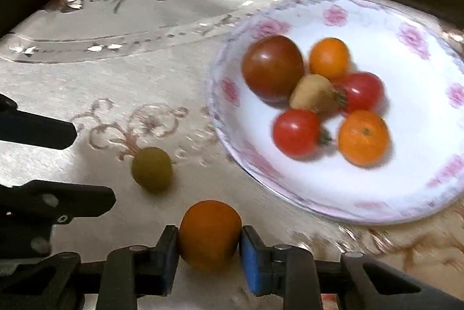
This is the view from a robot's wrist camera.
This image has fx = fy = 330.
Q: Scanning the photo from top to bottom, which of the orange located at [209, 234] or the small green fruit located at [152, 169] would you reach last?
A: The orange
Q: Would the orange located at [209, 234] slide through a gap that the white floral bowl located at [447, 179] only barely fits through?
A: Yes
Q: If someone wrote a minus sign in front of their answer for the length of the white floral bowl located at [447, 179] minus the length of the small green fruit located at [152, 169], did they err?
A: Yes
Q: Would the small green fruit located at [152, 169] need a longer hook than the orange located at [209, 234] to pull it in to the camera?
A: Yes
